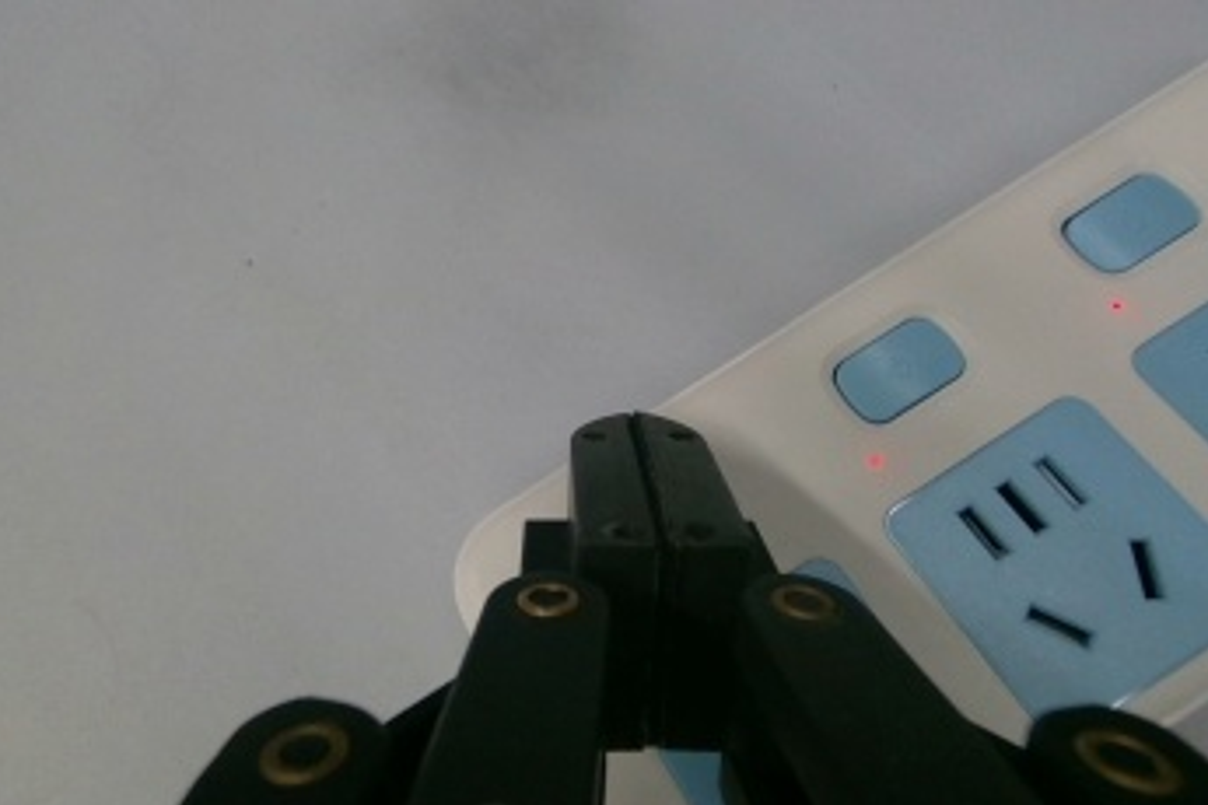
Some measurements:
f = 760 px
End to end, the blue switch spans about 17mm.
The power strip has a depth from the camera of 104mm.
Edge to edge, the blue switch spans 11mm.
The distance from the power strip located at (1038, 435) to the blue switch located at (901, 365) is 20mm.
